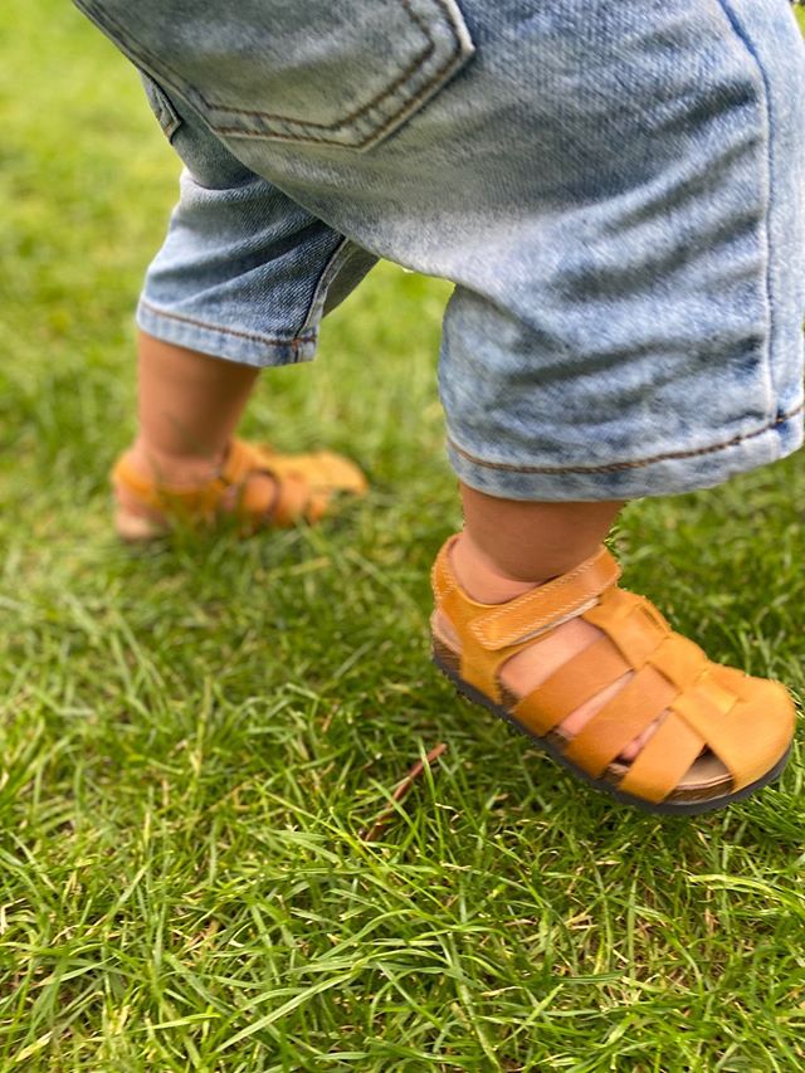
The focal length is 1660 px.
estimated depth of the surface at 791,422	20 in
the dry stick on grass at 403,791 depth value	24 in
dist the sandal strap at 515,614 to the tan leather sandal at 668,674	2 in
the tan leather sandal at 668,674 z distance from camera	22 in
the dry stick on grass at 403,791 to the surface at 760,369 dist	8 in
the surface at 305,564 farther than the surface at 760,369 by	9 in
the sandal strap at 515,614 z-depth	22 in
distance between the surface at 765,916 and the surface at 305,564	11 in
